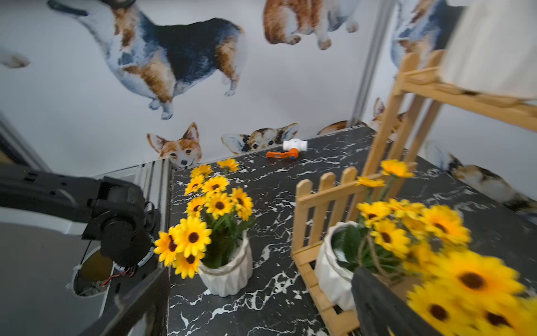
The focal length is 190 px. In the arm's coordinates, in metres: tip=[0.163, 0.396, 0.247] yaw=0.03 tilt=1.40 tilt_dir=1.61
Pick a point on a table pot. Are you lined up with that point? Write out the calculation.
Table pot: pixel (226, 273)
Spot straight below the gripper: below the image
Offset right in the image ≈ -0.056 m
Offset up in the image ≈ 0.085 m
Image right, in the arm's axes = (cos(yaw), sin(yaw)) = (cos(0.03), sin(0.03)) = (1.000, 0.030)
Image up, in the arm's axes = (-sin(yaw), cos(yaw)) = (-0.030, 1.000)
Move = offset right × image right + offset up × image up = -0.056 × (1.000, 0.030) + 0.085 × (-0.030, 1.000) = (-0.059, 0.083) m
Goal = tip + move = (0.163, 0.396) + (-0.059, 0.083) = (0.104, 0.479) m
Length of the move = √((-0.059)² + 0.083²) = 0.102 m
Lined up (within 0.02 m)? 0.102 ≥ 0.02, so no
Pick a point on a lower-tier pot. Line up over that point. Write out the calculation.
Lower-tier pot: pixel (334, 270)
Spot straight below the gripper: below the image
Offset right in the image ≈ 0.086 m
Offset up in the image ≈ 0.074 m
Image right, in the arm's axes = (cos(yaw), sin(yaw)) = (cos(0.03), sin(0.03)) = (1.000, 0.030)
Image up, in the arm's axes = (-sin(yaw), cos(yaw)) = (-0.030, 1.000)
Move = offset right × image right + offset up × image up = 0.086 × (1.000, 0.030) + 0.074 × (-0.030, 1.000) = (0.084, 0.077) m
Goal = tip + move = (0.163, 0.396) + (0.084, 0.077) = (0.247, 0.473) m
Length of the move = √(0.084² + 0.077²) = 0.114 m
Lined up to begin with (within 0.02 m)? 0.114 ≥ 0.02, so no
